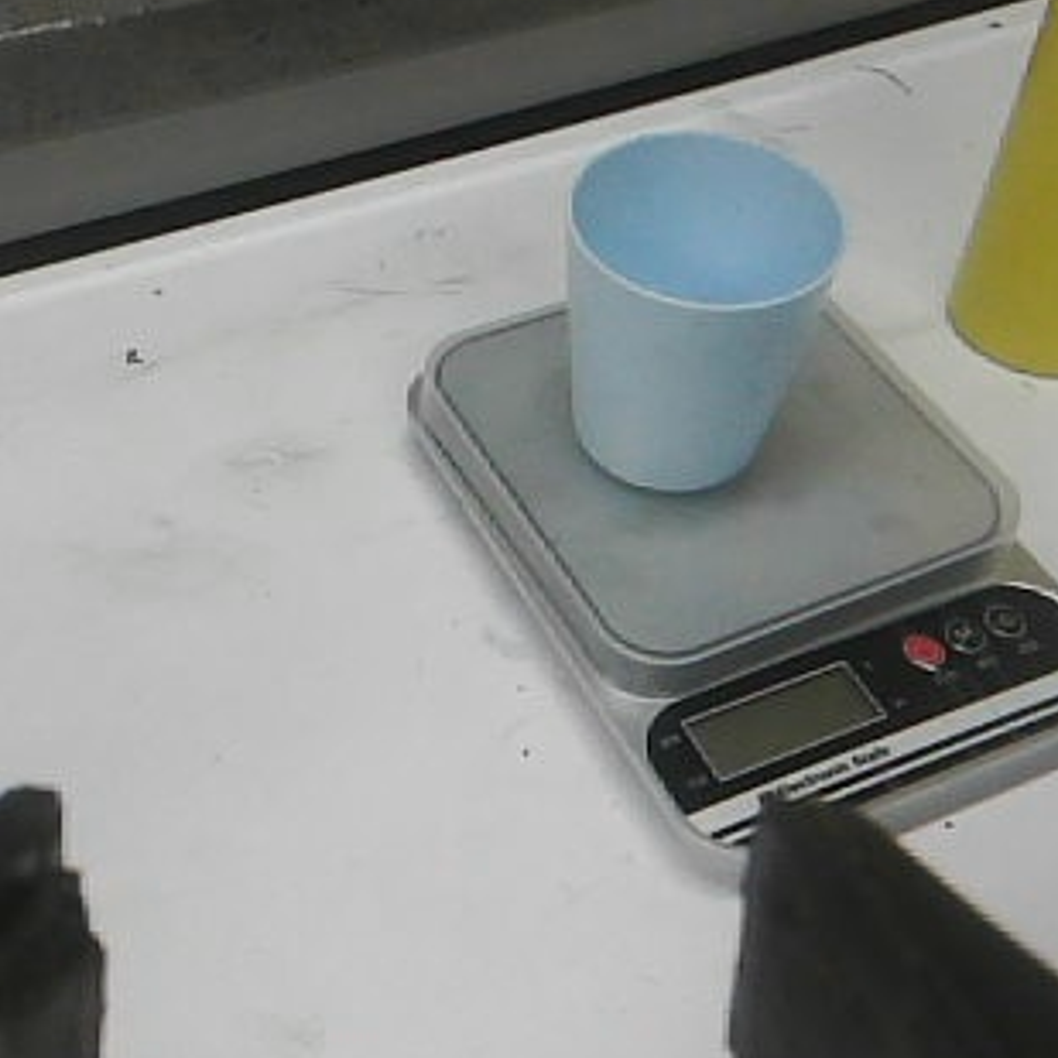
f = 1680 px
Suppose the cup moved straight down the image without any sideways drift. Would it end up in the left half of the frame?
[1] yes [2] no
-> 2
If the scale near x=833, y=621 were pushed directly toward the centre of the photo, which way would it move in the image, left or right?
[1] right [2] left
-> 2
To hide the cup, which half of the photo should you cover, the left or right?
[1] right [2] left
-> 1
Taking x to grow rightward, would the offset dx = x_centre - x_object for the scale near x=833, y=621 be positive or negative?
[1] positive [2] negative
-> 2
